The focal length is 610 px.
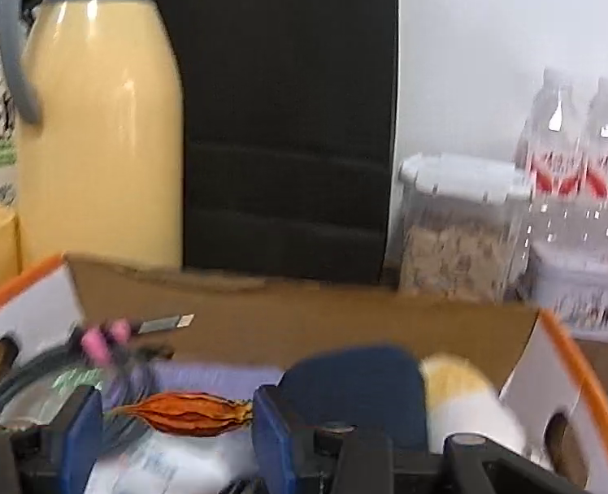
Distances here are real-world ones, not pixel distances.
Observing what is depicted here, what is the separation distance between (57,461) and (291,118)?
468mm

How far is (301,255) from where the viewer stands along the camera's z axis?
55.5 centimetres

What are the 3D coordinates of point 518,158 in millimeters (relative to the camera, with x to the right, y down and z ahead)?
(224, -89, 591)

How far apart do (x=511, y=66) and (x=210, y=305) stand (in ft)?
1.325

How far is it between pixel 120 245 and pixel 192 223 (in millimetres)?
130

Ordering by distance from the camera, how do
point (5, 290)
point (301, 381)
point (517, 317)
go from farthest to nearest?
1. point (517, 317)
2. point (5, 290)
3. point (301, 381)

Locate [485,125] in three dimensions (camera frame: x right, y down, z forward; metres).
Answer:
(0.192, -0.124, 0.602)

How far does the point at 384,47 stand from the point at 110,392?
0.358m

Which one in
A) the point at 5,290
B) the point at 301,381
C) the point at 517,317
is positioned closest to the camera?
the point at 301,381

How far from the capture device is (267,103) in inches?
20.95

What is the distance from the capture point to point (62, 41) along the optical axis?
400 mm

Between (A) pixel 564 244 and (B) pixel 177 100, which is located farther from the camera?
(A) pixel 564 244

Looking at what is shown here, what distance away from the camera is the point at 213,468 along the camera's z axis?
0.235 metres

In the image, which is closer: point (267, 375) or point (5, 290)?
point (5, 290)

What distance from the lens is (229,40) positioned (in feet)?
1.728

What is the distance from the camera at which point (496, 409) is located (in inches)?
10.50

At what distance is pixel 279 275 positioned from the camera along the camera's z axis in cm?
56.3

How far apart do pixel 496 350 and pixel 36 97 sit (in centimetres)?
35.9

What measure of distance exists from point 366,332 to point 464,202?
0.562 feet

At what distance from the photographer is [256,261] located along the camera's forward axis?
566 millimetres

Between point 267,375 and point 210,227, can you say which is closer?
point 267,375

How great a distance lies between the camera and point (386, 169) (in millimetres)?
518

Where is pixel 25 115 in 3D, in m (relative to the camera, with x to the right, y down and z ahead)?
(-0.197, -0.097, 0.396)
